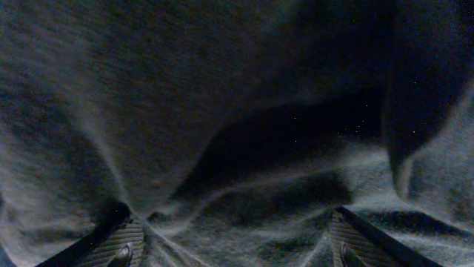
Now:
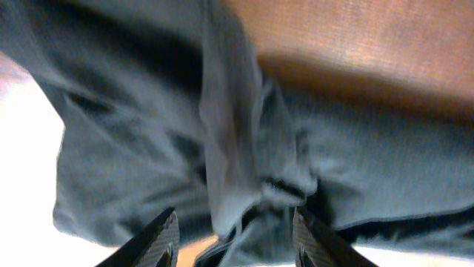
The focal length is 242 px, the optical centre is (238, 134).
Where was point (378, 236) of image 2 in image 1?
out of view
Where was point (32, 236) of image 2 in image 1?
out of view
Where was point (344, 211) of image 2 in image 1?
out of view
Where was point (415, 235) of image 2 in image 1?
out of view
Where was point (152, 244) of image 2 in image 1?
on the gripper
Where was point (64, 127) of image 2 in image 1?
out of view
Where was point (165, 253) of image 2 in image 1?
on the gripper
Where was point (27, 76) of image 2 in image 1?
out of view
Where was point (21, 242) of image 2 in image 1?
out of view
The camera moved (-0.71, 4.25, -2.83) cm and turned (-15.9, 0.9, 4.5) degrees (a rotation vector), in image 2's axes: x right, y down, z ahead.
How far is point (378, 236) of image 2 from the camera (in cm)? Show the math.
In image 1: out of view, so can't triangulate
Estimated depth ≈ 22.5 cm
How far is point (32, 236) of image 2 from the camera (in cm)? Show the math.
In image 1: out of view, so can't triangulate
Estimated depth ≈ 21.1 cm
